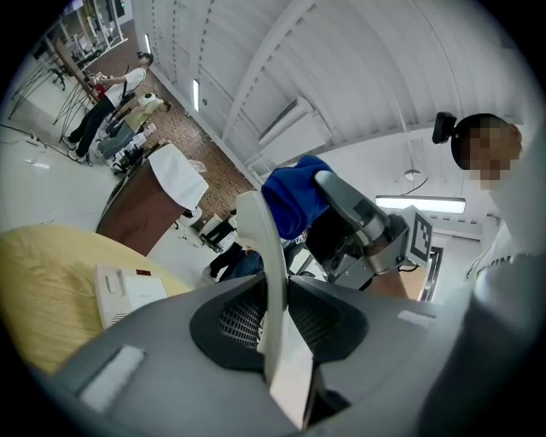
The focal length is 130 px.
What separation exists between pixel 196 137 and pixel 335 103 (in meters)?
4.02

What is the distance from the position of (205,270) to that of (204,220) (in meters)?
2.06

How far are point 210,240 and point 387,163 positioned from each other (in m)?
4.28

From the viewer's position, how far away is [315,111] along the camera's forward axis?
1504 millimetres

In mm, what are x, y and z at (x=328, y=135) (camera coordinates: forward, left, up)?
(1652, -783, 1167)

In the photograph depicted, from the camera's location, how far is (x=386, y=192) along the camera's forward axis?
180.2cm

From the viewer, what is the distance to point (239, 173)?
13.853ft

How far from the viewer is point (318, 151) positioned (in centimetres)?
216.7

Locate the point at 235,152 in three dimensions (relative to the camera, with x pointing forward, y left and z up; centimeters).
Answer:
(415.9, 138.9, 217.3)

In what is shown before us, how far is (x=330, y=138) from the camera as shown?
5.979 ft

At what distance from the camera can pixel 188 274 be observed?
1523mm

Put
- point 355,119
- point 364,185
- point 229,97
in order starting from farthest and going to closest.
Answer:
point 229,97
point 364,185
point 355,119

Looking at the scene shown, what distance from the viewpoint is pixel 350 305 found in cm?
5.4

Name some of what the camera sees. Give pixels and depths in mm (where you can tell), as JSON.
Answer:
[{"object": "cream handset", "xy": [261, 248], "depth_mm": 106}, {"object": "yellow tabletop", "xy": [43, 281]}]

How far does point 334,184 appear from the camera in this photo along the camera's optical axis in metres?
0.14

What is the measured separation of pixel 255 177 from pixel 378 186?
3590 millimetres

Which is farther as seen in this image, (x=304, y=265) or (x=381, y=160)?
(x=304, y=265)

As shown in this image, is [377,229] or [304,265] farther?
[304,265]
